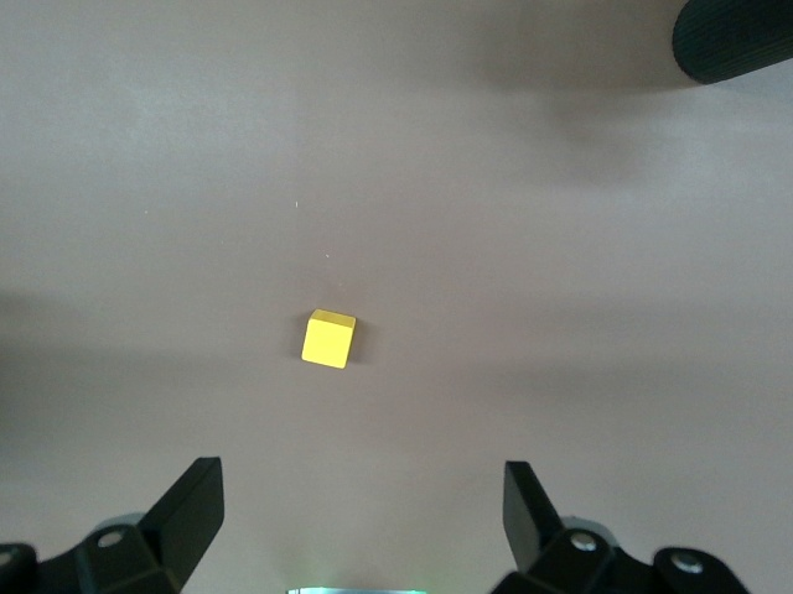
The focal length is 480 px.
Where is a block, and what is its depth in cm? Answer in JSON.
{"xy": [328, 333], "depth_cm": 53.2}
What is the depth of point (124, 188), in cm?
54.3
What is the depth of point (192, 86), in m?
0.520
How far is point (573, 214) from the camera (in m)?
0.554
